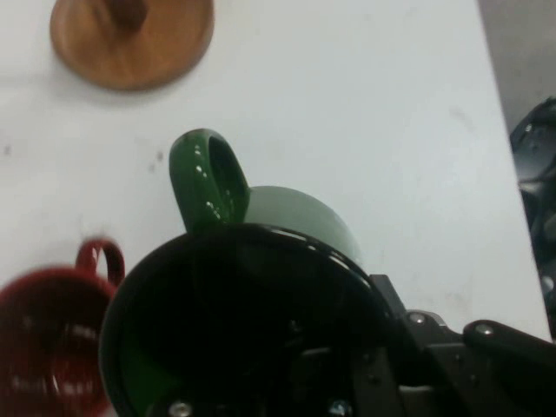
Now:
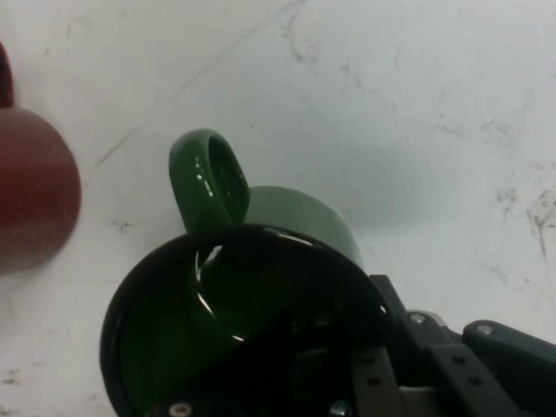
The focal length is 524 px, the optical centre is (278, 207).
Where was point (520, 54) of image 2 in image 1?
[464, 244]
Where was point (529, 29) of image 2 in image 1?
[466, 229]
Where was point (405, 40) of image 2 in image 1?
[389, 238]
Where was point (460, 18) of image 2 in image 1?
[422, 224]
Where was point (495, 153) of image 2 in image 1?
[461, 308]
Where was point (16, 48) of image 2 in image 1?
[129, 255]
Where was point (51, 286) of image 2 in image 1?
out of view
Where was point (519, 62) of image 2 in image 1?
[464, 248]
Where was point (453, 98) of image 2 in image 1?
[426, 273]
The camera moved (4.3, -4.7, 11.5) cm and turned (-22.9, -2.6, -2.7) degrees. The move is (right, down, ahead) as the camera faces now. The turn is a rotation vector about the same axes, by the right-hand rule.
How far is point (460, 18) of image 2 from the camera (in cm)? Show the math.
Match in image 1: (422, 224)
Lens distortion: small
Without the rotation = (422, 224) rotated by (22.9, 2.6, 2.7) degrees = (463, 12)
Disparity in y = 12 − 18 = -6 px, too small to triangulate
Depth ≈ 25.3 cm
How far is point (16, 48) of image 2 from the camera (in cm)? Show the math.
Match in image 1: (129, 255)
Lens distortion: small
Without the rotation = (129, 255) rotated by (22.9, 2.6, 2.7) degrees = (151, 34)
Disparity in x = 151 − 16 = 135 px
Pixels from centre = 151 − 278 = -127 px
Depth = (focal length × move right − pixels from centre × move ahead) / disparity = (524 × 4.3 − (-127) × 11.5) / 135 = (2253.2 − (-1460.5)) / 135 = 3713.7 / 135 = 27.5 cm
